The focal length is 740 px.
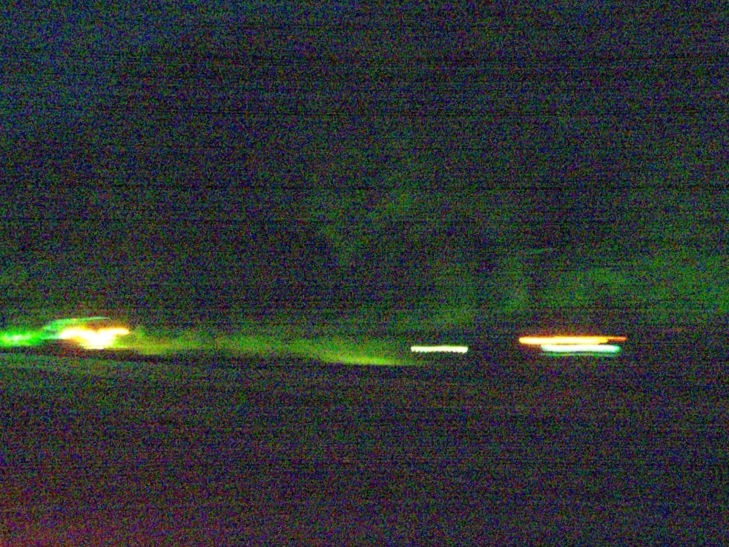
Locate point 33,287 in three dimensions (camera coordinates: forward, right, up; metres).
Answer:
(62.87, -26.25, -1.23)

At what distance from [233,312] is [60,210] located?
21316mm

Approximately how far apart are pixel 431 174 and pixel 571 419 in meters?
20.2

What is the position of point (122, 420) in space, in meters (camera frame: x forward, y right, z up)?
(11.89, -3.71, -2.23)

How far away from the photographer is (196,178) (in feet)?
141

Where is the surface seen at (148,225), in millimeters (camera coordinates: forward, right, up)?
(44063, -12091, 2569)

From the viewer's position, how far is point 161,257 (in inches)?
1942

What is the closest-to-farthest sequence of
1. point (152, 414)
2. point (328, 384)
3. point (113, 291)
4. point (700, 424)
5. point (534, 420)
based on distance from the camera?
point (700, 424) → point (534, 420) → point (328, 384) → point (152, 414) → point (113, 291)

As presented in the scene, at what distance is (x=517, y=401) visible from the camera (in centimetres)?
738

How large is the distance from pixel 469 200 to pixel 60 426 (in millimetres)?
17069

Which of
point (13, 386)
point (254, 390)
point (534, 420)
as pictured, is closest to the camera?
point (534, 420)

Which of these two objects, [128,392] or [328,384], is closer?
[328,384]

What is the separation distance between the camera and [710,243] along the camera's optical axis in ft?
80.2

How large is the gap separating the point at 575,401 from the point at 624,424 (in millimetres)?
600

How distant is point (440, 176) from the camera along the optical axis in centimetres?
2641

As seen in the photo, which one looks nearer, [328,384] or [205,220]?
[328,384]

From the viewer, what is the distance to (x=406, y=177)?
26786mm

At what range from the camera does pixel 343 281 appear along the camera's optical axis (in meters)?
41.8

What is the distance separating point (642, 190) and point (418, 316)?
14.4m

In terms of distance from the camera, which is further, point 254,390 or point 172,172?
point 172,172

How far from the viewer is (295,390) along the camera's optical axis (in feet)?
32.6

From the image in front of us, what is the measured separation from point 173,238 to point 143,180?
3.74 m

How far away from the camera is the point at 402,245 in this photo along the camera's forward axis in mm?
34568
